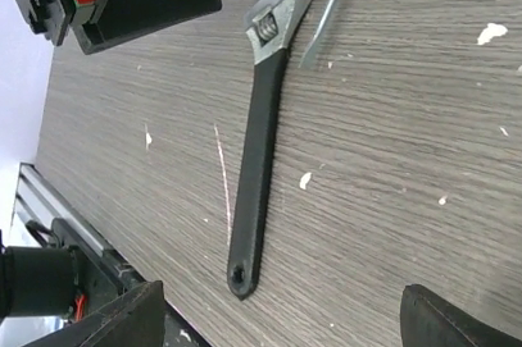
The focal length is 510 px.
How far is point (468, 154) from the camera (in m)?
0.186
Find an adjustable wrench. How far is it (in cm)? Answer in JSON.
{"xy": [273, 18], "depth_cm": 27.2}
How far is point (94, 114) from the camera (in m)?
0.493
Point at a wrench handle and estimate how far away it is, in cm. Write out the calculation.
Pixel: (262, 123)
Edge pixels: (239, 297), (272, 53)
Span in pixels = √((272 − 239)² + (297 − 53)²) = 246 px
Real span ≈ 13.4 cm
Depth = focal length × real span / span in pixels = 510 × 13.4 / 246 = 27.8 cm
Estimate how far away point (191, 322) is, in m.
0.328
